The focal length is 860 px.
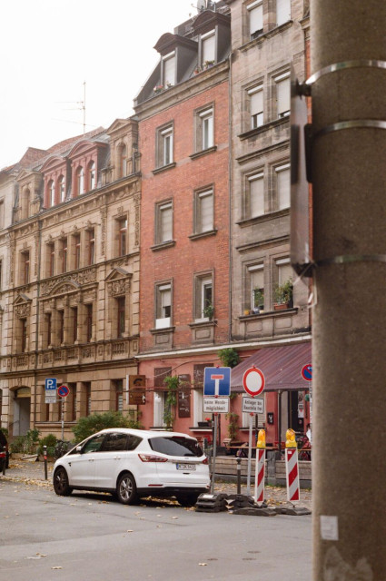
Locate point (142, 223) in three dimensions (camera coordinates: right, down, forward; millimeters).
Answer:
(-2213, -2905, 37500)

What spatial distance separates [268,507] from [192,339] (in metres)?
17.0

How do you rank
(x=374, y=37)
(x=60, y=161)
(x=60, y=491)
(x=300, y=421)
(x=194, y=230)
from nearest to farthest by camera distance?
(x=374, y=37) < (x=60, y=491) < (x=300, y=421) < (x=194, y=230) < (x=60, y=161)

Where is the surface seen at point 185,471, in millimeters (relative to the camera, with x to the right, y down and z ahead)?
(-153, 3820, 18172)

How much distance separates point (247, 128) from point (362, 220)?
29.8 metres

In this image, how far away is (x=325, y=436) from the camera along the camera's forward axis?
2.84m

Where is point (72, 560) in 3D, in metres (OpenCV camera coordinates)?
(-1.44, 3.23, 10.30)

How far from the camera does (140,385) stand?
34.3 metres

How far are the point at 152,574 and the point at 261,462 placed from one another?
26.1 feet

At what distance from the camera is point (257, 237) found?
30.9m

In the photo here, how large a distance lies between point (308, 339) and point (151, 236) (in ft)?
36.5

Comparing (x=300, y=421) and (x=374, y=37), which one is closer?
(x=374, y=37)

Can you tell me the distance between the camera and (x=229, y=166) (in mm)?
32625

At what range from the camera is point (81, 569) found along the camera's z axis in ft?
31.6

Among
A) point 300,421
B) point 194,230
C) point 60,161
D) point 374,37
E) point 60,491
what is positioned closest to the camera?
point 374,37

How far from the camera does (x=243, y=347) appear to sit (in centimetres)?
3056

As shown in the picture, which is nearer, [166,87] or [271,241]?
[271,241]

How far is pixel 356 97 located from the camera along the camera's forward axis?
297cm

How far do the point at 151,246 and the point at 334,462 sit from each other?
33.9 m

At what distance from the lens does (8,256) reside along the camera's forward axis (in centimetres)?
4903

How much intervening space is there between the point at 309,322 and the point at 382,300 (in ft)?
83.5

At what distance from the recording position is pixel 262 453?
676 inches

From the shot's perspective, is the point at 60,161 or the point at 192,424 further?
the point at 60,161
